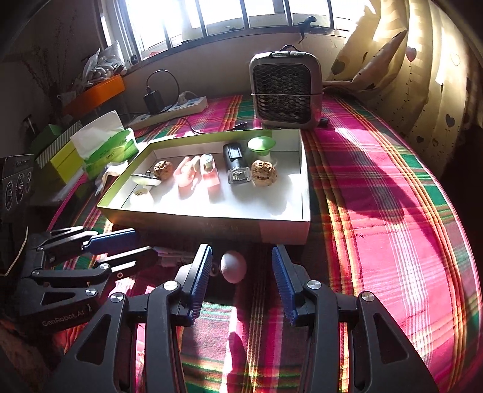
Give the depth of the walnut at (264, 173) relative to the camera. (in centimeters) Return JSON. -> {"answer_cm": 18.5}
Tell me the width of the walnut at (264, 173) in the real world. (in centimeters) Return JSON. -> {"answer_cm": 2.6}
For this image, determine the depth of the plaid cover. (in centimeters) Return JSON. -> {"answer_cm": 13.6}
